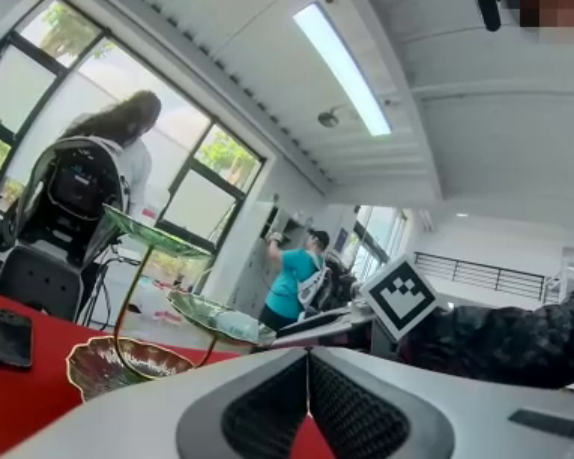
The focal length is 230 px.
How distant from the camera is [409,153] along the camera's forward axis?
240.4 cm

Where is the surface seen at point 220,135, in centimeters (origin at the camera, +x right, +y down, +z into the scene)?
(-90.9, -126.0, 290.9)

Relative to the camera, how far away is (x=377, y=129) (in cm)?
181.6

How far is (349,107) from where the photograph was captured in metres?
2.201

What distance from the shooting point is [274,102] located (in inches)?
103.06

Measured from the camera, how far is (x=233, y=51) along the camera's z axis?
6.763 ft

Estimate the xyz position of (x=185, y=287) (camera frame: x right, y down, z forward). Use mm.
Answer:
(-1305, 734, 2768)

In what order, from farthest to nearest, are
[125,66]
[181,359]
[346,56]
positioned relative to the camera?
[125,66] > [346,56] > [181,359]

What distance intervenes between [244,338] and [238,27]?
101.02 inches

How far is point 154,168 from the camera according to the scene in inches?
97.34

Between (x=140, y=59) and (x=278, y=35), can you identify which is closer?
(x=278, y=35)

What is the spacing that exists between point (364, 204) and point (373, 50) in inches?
85.00

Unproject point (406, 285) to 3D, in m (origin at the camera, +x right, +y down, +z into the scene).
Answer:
(0.121, 0.058, 0.208)

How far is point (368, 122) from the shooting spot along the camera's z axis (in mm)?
1794

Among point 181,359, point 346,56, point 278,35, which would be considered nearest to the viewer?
point 181,359

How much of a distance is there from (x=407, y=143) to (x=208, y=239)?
2767mm

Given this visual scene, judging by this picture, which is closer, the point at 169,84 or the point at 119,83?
the point at 119,83

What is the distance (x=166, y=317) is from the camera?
2226 mm

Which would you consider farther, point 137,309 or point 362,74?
point 137,309

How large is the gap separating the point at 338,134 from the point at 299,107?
1.922ft

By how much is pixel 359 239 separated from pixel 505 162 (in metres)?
2.888

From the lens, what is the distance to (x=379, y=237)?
4.397m

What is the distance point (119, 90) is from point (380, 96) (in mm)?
2805
